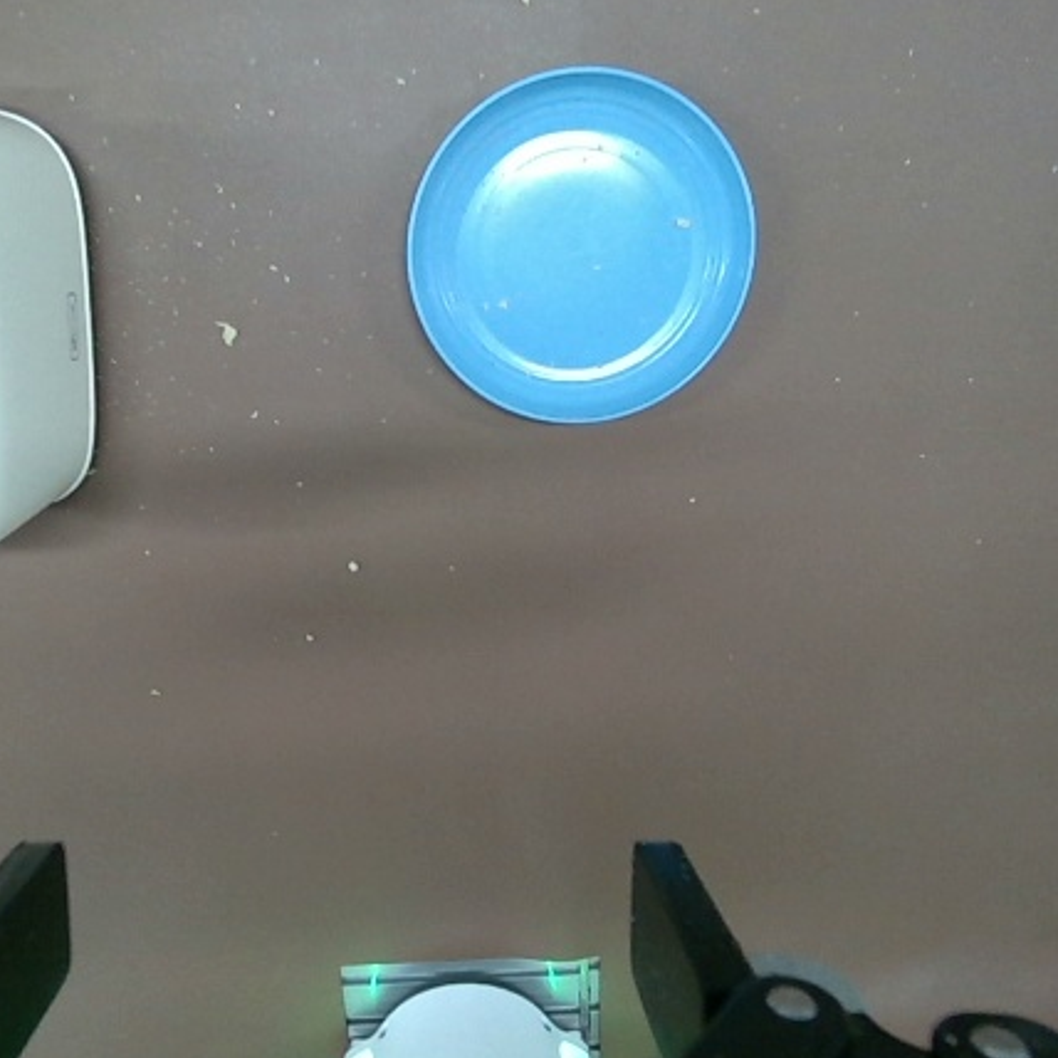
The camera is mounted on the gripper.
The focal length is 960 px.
- the blue plate at (584, 218) how wide
a. 19.7 cm
b. 37.1 cm
c. 10.5 cm
- a.
